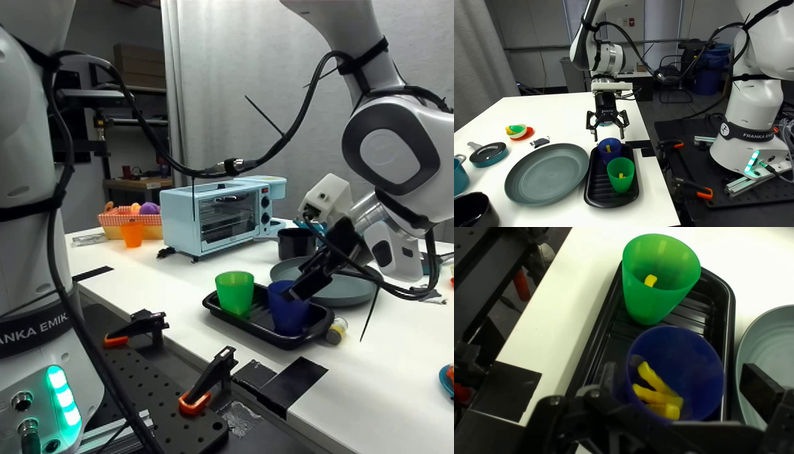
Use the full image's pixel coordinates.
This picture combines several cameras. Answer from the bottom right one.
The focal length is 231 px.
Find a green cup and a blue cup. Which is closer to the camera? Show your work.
Green cup: pixel (644, 305), depth ~ 23.3 cm
Blue cup: pixel (688, 362), depth ~ 21.1 cm
Comparison: 21.1 < 23.3
Answer: blue cup
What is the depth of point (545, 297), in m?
0.278
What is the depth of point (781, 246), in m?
0.402
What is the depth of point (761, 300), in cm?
33.4
